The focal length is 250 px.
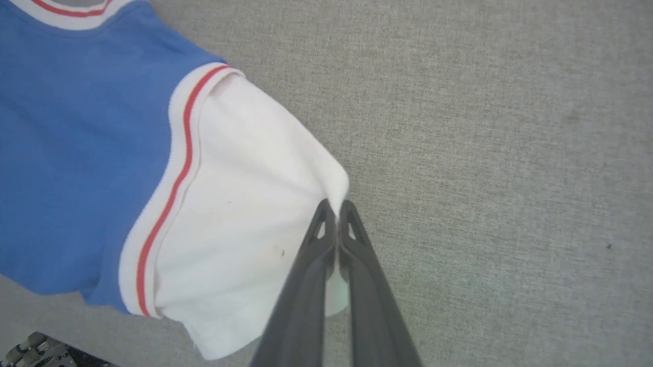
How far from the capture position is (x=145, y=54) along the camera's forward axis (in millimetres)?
153

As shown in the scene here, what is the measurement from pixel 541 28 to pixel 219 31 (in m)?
0.178

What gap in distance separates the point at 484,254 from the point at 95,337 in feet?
0.817

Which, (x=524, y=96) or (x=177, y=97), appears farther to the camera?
(x=177, y=97)

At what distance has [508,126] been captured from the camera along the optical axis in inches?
4.78

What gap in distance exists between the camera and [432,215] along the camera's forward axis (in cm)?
12.2

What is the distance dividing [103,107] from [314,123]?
0.138 metres

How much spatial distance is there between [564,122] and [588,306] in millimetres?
89

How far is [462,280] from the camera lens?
0.391ft

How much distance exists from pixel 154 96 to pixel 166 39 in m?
0.036

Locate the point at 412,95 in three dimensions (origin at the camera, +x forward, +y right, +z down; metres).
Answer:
(0.128, 0.045, -0.045)

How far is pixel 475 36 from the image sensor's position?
0.129 metres

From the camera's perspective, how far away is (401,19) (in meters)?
0.134

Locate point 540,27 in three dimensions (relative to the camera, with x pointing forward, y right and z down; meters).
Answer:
(0.126, 0.113, -0.082)

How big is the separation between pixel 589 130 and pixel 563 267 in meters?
0.068

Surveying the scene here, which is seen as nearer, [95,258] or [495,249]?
[495,249]

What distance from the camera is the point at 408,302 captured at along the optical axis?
0.402 ft

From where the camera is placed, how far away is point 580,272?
4.43 inches

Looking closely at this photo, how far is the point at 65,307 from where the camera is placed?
16.7cm

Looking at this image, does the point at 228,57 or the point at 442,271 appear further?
the point at 228,57

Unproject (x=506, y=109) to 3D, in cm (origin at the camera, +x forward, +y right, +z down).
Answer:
(12.2, 9.0, -3.6)
